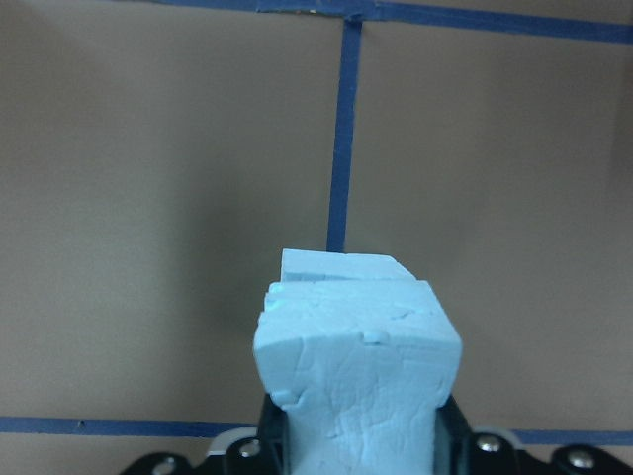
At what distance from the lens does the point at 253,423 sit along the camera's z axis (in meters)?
0.284

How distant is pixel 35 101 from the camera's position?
23.8 cm

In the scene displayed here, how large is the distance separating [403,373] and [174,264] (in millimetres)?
169

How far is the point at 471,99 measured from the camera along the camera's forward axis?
25.0cm

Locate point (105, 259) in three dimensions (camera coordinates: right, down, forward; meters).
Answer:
(-0.122, 0.013, 0.258)

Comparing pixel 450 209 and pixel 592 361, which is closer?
pixel 450 209

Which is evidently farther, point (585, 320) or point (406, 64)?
point (585, 320)

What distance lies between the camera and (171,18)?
0.766 feet

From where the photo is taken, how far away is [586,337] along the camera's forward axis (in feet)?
0.935

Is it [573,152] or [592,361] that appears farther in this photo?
[592,361]

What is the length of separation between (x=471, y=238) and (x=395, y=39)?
11.8cm

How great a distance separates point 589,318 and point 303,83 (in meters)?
0.220

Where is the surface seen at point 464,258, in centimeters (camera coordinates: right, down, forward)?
(8.1, 1.3, 26.9)

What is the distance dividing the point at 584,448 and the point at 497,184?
178 millimetres

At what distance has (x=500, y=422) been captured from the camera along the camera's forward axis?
29.4cm

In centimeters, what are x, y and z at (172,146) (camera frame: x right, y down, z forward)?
(-8.1, -4.8, 24.7)

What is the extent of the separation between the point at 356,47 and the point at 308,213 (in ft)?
0.299

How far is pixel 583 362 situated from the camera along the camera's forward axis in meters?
0.289

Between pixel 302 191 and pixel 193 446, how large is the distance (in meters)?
0.172

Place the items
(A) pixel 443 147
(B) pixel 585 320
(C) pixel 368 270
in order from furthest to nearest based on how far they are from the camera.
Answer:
(B) pixel 585 320, (A) pixel 443 147, (C) pixel 368 270

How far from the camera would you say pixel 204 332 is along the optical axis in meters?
0.270

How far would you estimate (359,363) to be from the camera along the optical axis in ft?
0.430

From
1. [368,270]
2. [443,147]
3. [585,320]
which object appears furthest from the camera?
[585,320]
